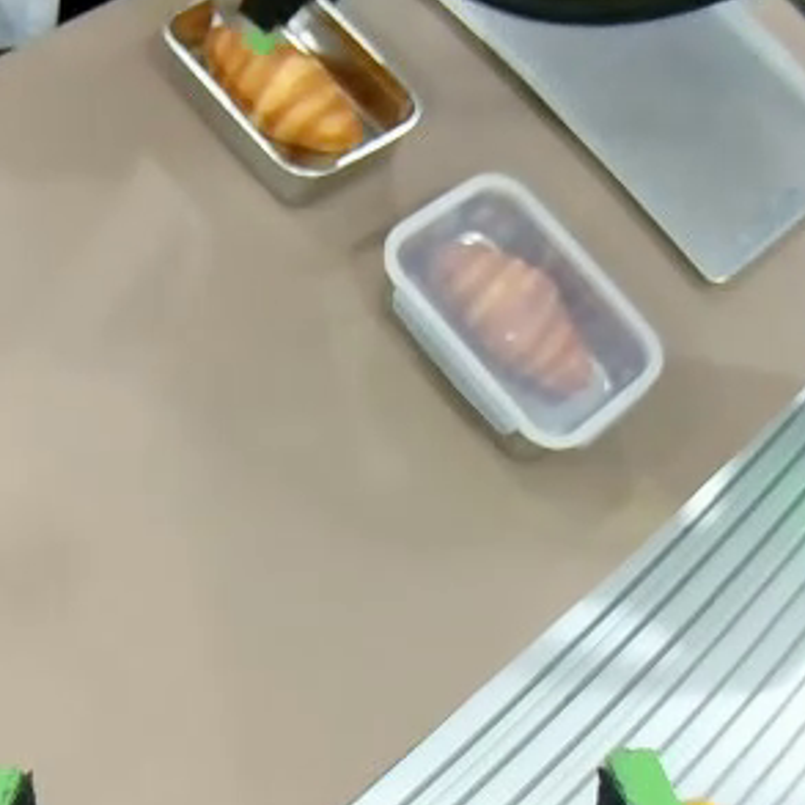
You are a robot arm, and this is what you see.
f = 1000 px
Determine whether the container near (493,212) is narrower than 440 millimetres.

yes

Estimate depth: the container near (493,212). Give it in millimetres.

approx. 699 millimetres

